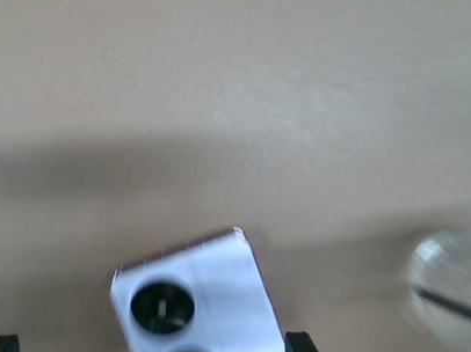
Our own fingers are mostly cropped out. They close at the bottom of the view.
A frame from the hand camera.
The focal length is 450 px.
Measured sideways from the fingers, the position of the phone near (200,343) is 2.0 centimeters to the right.
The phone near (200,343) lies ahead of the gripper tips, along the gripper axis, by 6.1 centimeters.
